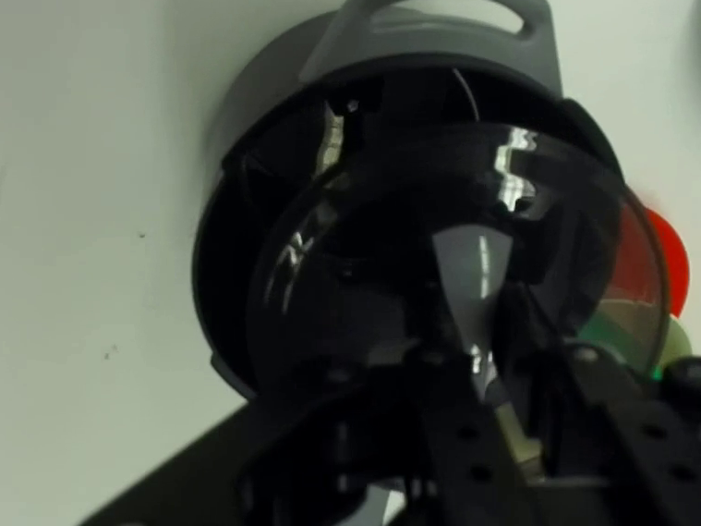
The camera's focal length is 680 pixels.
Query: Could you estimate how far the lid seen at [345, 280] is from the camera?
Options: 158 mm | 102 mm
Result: 158 mm
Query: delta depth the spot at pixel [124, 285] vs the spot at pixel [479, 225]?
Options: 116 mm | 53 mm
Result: 116 mm
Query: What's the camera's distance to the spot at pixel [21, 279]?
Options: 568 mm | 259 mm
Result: 259 mm
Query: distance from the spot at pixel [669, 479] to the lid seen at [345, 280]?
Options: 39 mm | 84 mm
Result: 84 mm
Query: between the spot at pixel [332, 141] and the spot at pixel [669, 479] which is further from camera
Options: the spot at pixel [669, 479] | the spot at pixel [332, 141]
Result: the spot at pixel [332, 141]
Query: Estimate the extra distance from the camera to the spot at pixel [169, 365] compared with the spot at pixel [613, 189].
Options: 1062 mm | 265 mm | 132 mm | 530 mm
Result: 132 mm
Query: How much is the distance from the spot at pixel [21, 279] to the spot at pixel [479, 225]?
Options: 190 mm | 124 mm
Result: 190 mm
